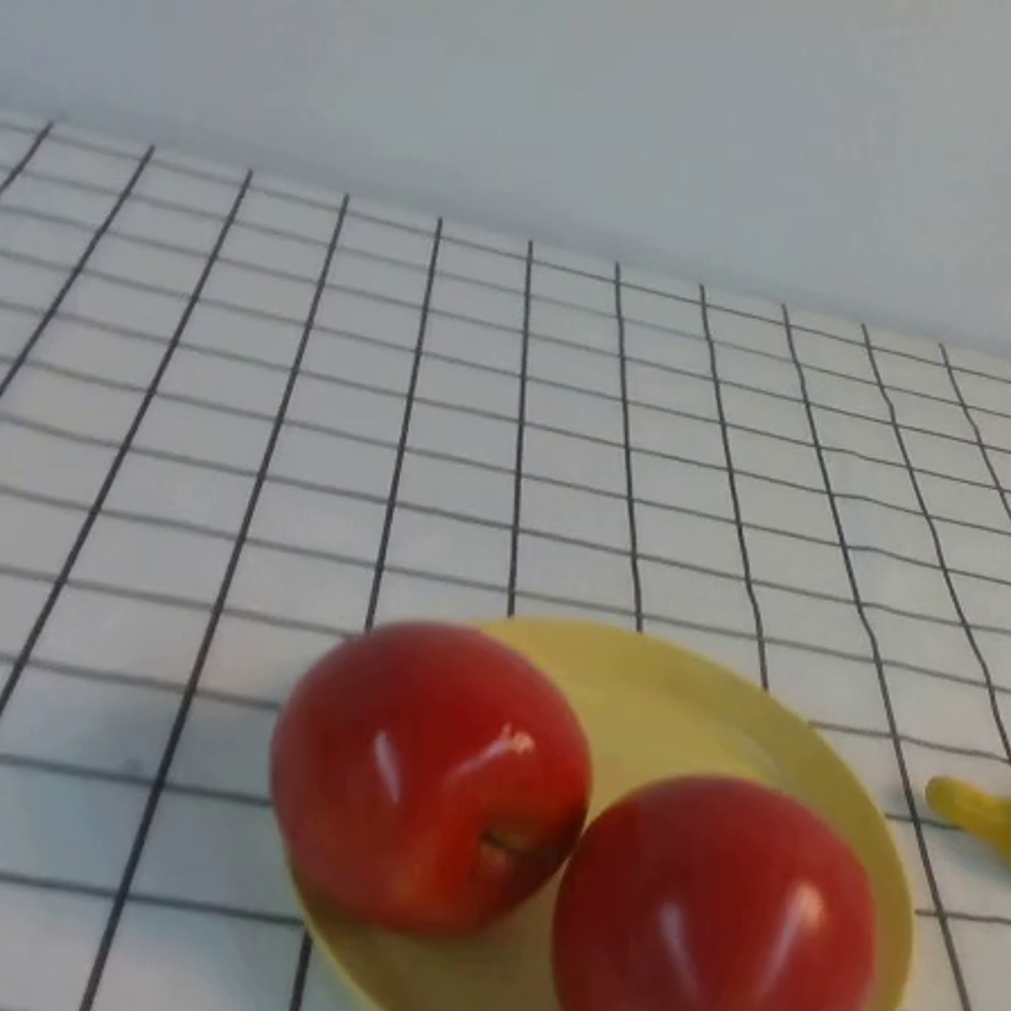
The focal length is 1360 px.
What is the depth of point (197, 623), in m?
0.45
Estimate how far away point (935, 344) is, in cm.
78.7
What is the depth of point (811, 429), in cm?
66.6
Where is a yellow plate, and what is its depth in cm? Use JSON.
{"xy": [468, 1003], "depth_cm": 36.0}
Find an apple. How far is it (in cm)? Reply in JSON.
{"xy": [427, 754], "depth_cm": 32.3}
